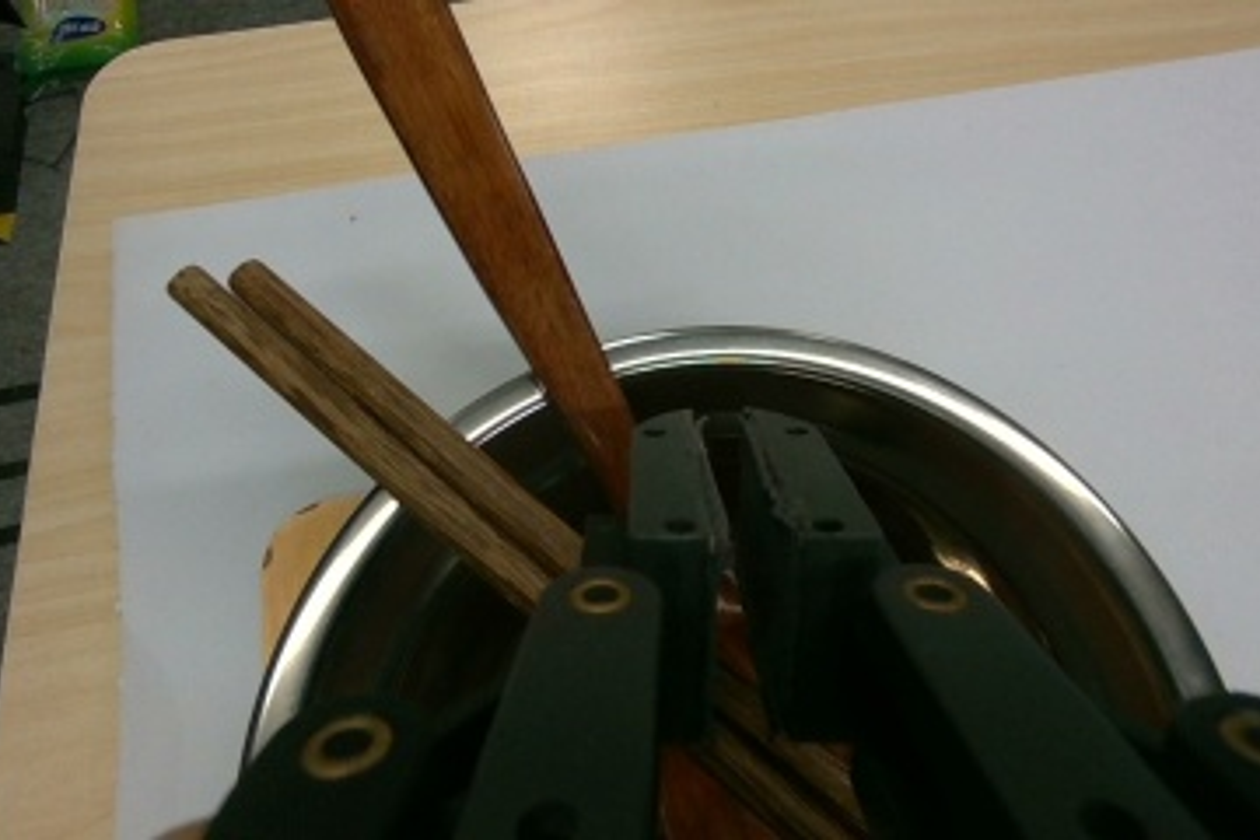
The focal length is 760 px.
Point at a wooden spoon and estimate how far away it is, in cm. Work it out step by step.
Location: (404, 33)
Edge pixels: (471, 257), (543, 221)
Apparent span = √((543 - 471)² + (257 - 221)²) = 80 px
True span ≈ 1.0 cm
Depth = focal length · true span / apparent span = 760 · 1.0 / 80 = 9.5 cm
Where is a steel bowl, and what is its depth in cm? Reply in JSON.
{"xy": [960, 516], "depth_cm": 12.8}
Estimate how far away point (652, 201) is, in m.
0.203
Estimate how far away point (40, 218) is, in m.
1.008
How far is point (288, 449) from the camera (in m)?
0.174
